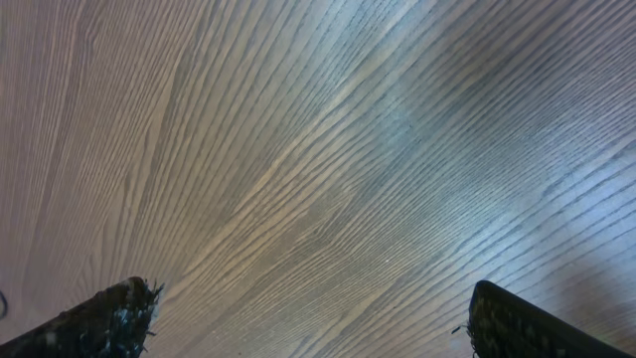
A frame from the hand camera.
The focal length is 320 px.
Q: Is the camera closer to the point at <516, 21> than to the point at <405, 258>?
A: Yep
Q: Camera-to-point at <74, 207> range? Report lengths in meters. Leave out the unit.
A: 0.424
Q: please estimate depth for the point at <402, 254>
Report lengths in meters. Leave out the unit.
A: 0.300
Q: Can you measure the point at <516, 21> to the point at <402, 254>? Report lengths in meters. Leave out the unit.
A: 0.202
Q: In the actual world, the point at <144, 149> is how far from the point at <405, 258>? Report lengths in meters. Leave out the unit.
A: 0.290
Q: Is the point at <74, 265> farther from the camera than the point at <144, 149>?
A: Yep
